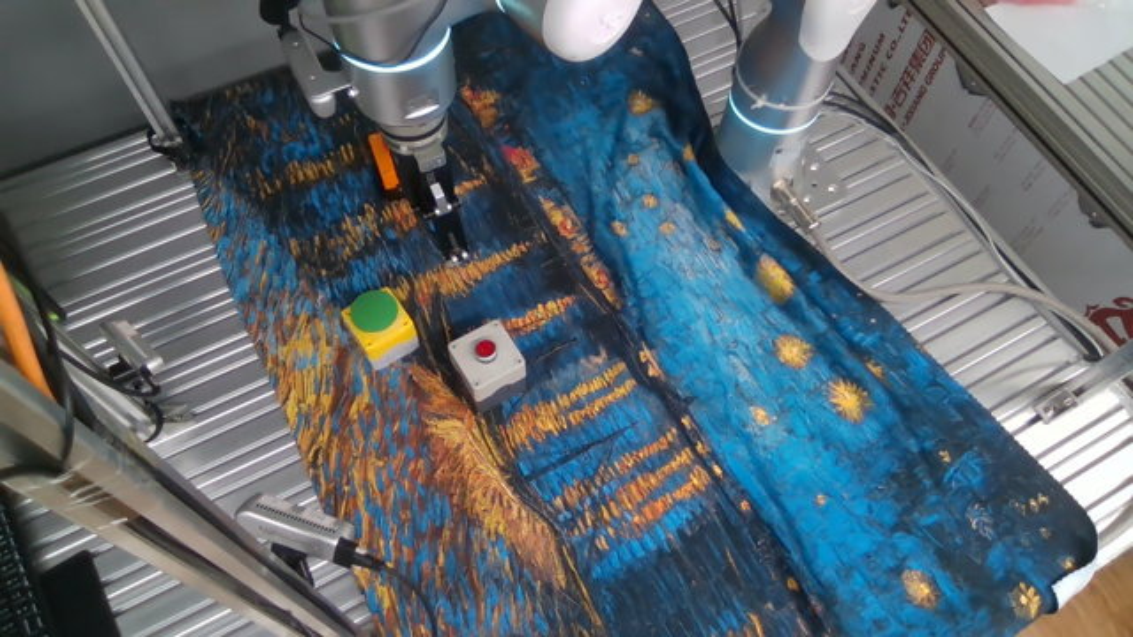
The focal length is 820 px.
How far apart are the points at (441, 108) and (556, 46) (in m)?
0.15
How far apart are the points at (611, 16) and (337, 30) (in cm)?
22.3
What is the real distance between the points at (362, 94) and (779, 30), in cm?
51.0
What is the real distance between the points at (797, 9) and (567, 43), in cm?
39.6
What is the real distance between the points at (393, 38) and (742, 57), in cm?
54.4
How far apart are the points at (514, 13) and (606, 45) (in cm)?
7.8
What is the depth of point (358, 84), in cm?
71.1
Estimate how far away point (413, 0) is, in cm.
63.2
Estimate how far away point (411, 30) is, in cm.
65.5
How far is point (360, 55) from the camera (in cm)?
67.3
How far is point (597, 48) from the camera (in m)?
0.66
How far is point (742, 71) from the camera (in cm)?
104.8
